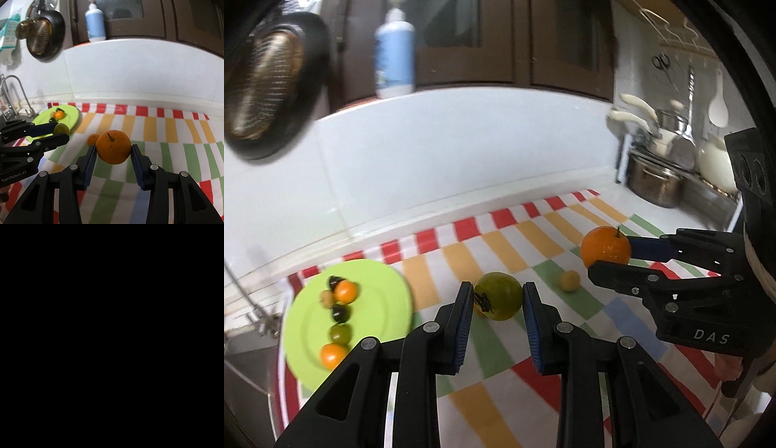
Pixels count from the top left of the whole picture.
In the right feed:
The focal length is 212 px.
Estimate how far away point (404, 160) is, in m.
0.291
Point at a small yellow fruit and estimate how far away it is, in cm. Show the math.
Pixel: (569, 281)
Opposite edges: (569, 269), (569, 293)
Apparent span = 293 − 269 = 24 px
Physical span ≈ 3.0 cm
Depth = focal length × physical span ÷ apparent span = 212 × 3.0 ÷ 24 = 26.5 cm
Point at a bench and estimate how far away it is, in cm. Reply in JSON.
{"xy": [534, 193], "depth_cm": 44.2}
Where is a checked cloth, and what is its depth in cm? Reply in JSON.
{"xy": [500, 348], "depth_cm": 20.6}
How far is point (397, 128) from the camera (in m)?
0.258
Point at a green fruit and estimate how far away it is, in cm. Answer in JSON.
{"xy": [497, 301], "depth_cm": 11.2}
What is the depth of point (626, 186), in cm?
57.3
